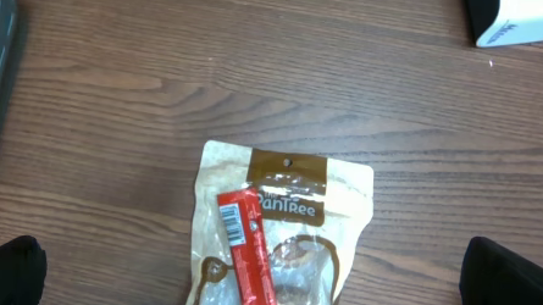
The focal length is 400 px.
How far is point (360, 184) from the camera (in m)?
0.356
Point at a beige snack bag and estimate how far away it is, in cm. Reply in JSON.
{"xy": [315, 189], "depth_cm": 34.6}
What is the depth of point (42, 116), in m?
0.371
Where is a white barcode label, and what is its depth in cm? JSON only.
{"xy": [228, 210], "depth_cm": 32.7}
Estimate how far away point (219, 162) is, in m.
0.361
